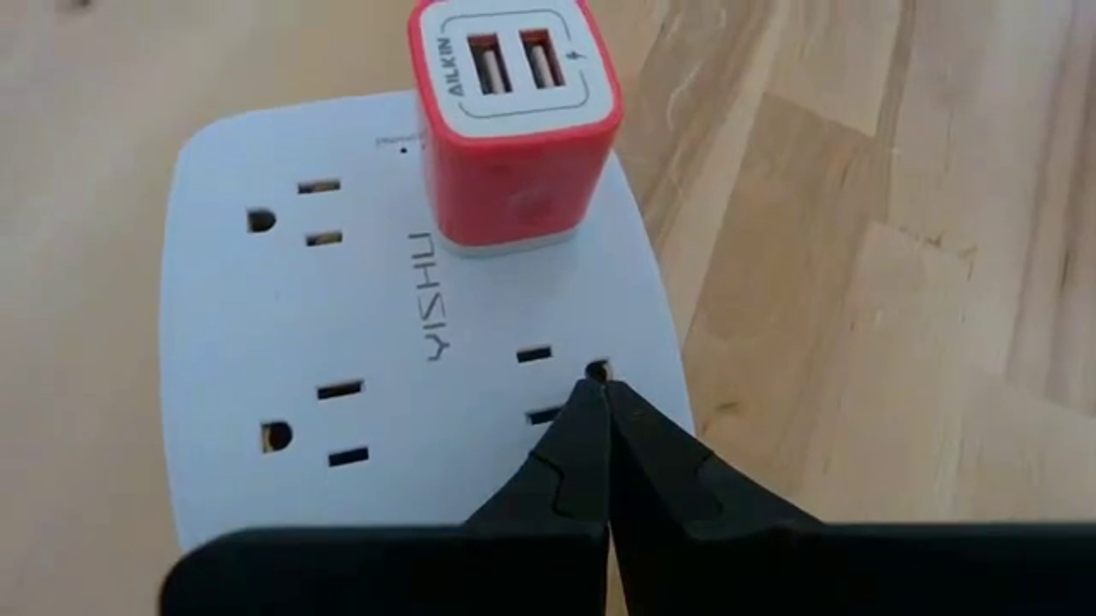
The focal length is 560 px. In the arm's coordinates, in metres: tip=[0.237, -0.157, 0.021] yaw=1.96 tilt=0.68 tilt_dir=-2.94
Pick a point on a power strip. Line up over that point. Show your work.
Power strip: pixel (293, 325)
Where the gripper would land: (563, 436)
Error right in the image ≈ -0.062 m
Error up in the image ≈ 0.016 m
Image right, in the arm's axes = (cos(yaw), sin(yaw)) = (cos(1.96), sin(1.96)) = (-0.379, 0.925)
Image up, in the arm's axes = (-sin(yaw), cos(yaw)) = (-0.925, -0.379)
Move = error right · image right + error up · image up = -0.062 · (-0.379, 0.925) + 0.016 · (-0.925, -0.379) = (0.009, -0.063) m
New position = tip + move = (0.237, -0.157) + (0.009, -0.063) = (0.246, -0.220) m
Distance to move = √(0.009² + (-0.063)²) = 0.064 m
Lined up before moving (within 0.02 m)? 0.064 ≥ 0.02, so no
